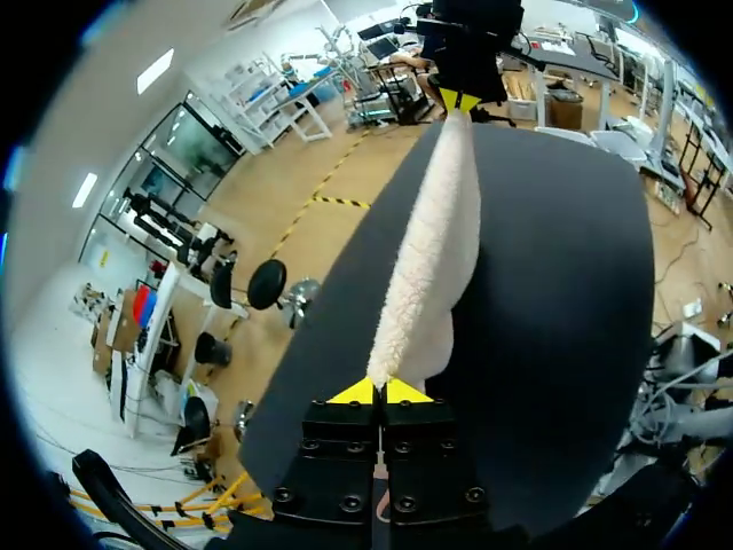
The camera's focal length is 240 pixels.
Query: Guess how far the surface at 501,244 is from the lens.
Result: about 409 millimeters
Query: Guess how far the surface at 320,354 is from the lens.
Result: about 471 millimeters
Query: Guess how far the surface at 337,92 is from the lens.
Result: about 2803 millimeters
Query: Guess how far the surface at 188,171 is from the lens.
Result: about 3167 millimeters
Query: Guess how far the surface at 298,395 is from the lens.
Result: about 450 millimeters
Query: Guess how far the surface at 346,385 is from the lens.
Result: about 420 millimeters
